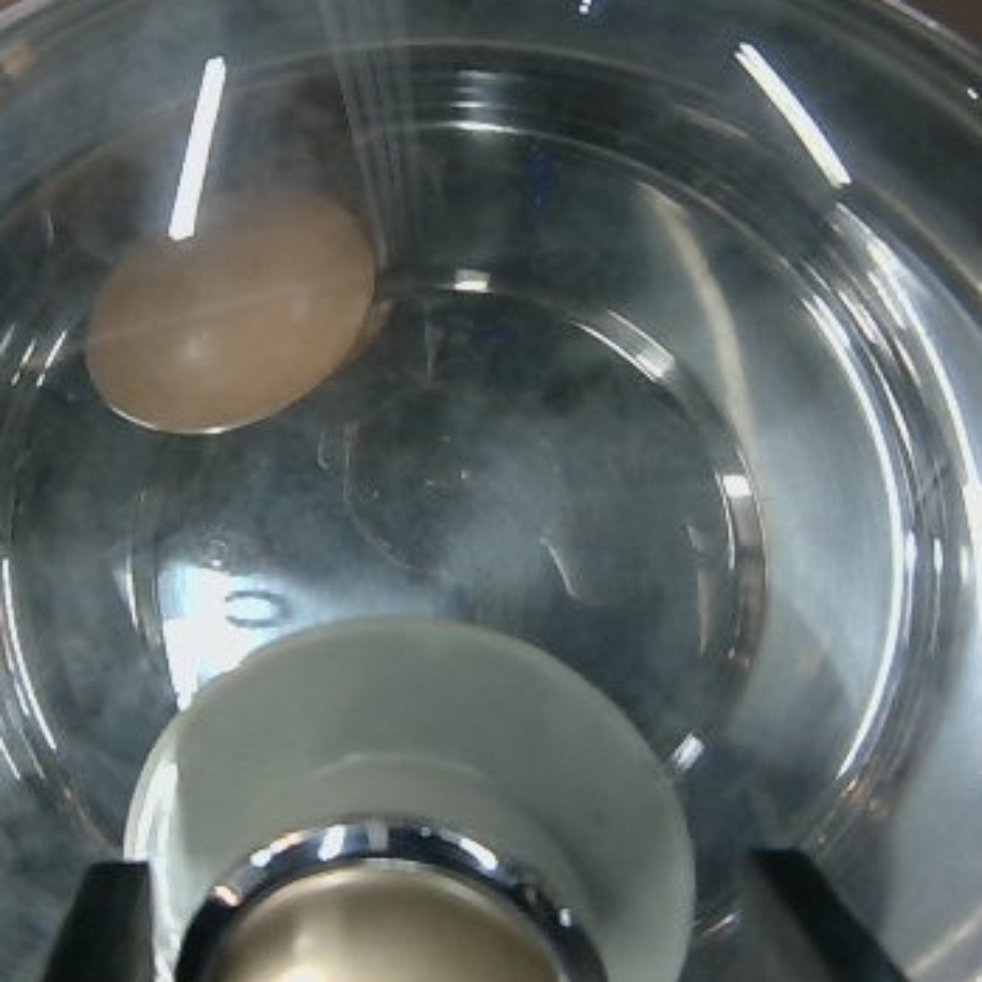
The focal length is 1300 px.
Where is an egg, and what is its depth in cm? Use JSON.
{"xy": [220, 322], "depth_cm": 24.4}
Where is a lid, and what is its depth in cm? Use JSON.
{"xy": [578, 279], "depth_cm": 25.7}
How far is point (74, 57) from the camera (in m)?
0.185
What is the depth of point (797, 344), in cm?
24.0
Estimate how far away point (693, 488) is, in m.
0.273
